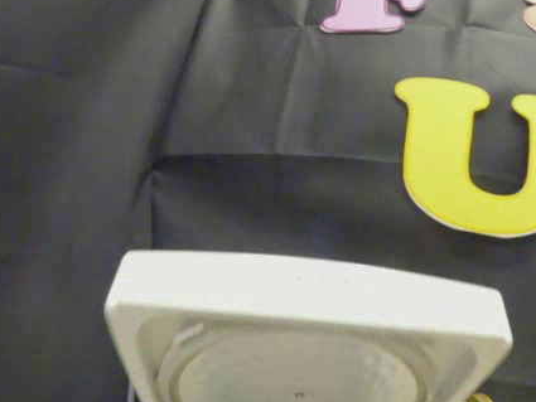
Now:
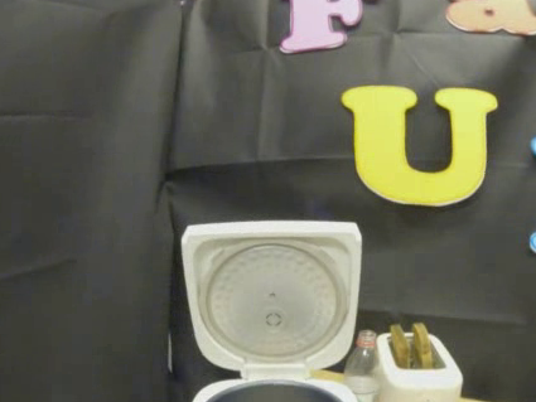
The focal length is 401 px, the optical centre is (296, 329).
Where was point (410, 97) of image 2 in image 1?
[481, 98]
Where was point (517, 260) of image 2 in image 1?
out of view
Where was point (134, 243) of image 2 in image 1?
[99, 243]
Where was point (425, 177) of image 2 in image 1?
[490, 199]
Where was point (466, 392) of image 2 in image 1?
out of view
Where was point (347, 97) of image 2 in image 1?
[402, 88]
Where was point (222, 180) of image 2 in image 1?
[224, 176]
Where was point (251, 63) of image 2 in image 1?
[282, 41]
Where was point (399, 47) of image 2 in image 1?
[468, 41]
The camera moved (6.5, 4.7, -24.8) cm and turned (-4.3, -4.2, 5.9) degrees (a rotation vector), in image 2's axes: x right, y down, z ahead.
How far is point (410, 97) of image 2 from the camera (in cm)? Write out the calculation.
Same point in image 1: (481, 98)
Lens distortion: too large to triangulate
Depth ≈ 77.1 cm
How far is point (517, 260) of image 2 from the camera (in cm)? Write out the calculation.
Same point in image 1: out of view, so can't triangulate
Depth ≈ 80.2 cm
